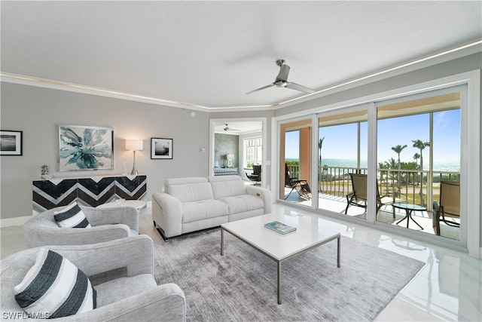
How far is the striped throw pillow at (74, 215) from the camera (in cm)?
177.9
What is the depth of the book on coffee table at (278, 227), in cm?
231.6
